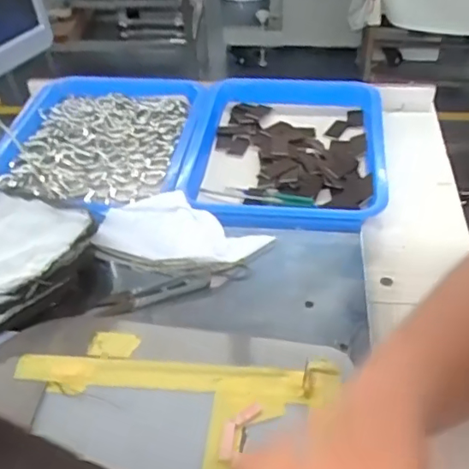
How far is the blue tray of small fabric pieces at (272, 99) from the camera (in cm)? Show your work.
Edge pixels: (185, 157), (385, 157)
Actual size ~ 23.9 cm
Apparent size = 385 - 185 = 200 px
Focal length ~ 550 px
Distance from the camera = focal length * actual size / apparent size = 550 * 23.9 / 200 = 65.7 cm
